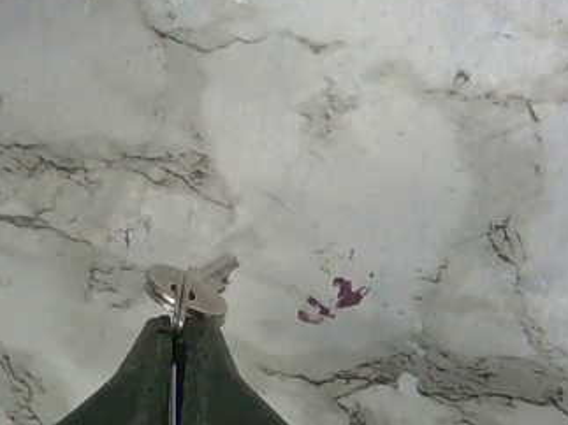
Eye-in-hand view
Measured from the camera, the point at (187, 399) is 0.096 m away.
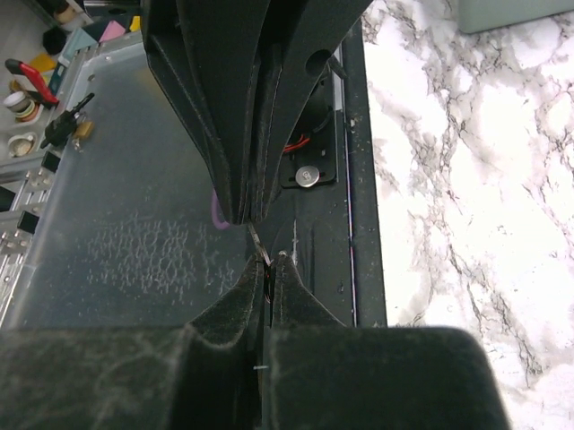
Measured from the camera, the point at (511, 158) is 0.359 m away.
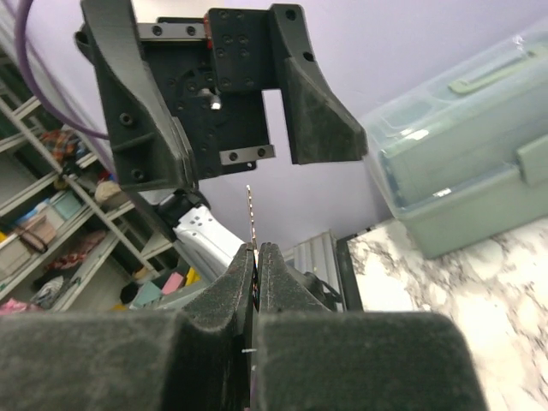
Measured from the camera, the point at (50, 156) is 2.095 m away.
